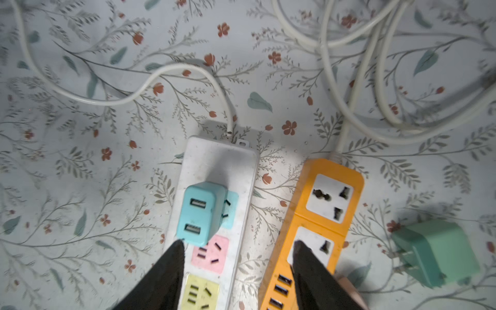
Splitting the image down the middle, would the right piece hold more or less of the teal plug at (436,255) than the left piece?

more

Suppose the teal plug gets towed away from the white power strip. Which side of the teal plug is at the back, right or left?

left

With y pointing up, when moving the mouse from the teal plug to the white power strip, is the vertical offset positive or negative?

positive

